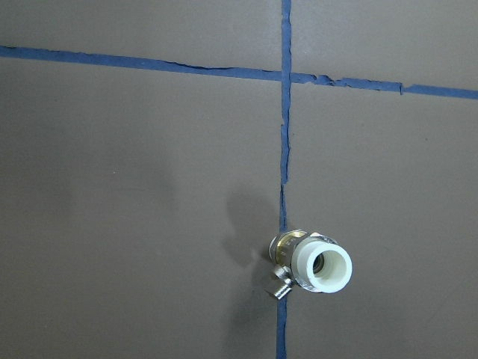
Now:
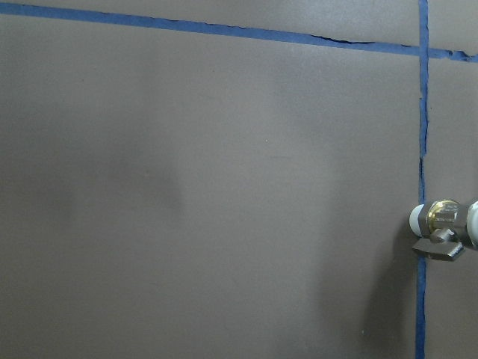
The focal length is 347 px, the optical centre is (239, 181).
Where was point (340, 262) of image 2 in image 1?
[195, 296]
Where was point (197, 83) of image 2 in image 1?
[36, 114]
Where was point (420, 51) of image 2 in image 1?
[283, 76]
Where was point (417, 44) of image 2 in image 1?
[279, 69]
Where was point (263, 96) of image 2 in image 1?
[111, 126]
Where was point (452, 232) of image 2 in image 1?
[287, 270]
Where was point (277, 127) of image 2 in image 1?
[126, 158]
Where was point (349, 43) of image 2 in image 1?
[206, 68]
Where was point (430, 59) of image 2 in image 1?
[293, 84]
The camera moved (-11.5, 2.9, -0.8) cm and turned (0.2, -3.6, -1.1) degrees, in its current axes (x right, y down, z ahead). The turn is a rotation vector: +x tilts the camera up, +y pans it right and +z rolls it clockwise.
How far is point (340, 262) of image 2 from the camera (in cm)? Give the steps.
Same point in image 1: (195, 296)
Lens distortion: small
Without the rotation = (195, 296) rotated by (-0.2, 3.6, 1.1) degrees = (215, 296)
Shift in x = 215 - 340 = -125 px
Pixels from centre = 215 - 239 = -24 px
Depth = (focal length * move right - pixels from centre * move ahead) / shift = (347 * (-11.5) - (-24) * (-0.8)) / (-125) = (-3990.5 - 19.2) / (-125) = -4009.7 / (-125) = 32.1 cm
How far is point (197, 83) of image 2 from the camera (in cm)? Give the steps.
Same point in image 1: (36, 114)
Lens distortion: small
Without the rotation = (36, 114) rotated by (-0.2, 3.6, 1.1) degrees = (66, 114)
Shift in x = 66 - 197 = -131 px
Pixels from centre = 66 - 239 = -173 px
Depth = (focal length * move right - pixels from centre * move ahead) / shift = (347 * (-11.5) - (-173) * (-0.8)) / (-131) = (-3990.5 - 138.4) / (-131) = -4128.9 / (-131) = 31.5 cm
